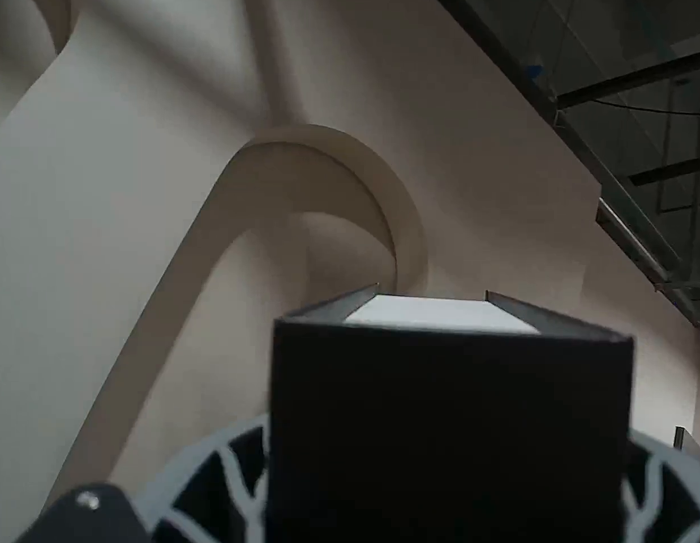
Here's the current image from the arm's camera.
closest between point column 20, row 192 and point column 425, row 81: Point column 20, row 192
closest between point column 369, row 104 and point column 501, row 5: Point column 369, row 104
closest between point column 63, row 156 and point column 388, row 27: Point column 63, row 156
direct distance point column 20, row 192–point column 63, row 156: 0.13 m
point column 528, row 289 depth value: 2.22 m
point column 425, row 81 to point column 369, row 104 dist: 0.31 m
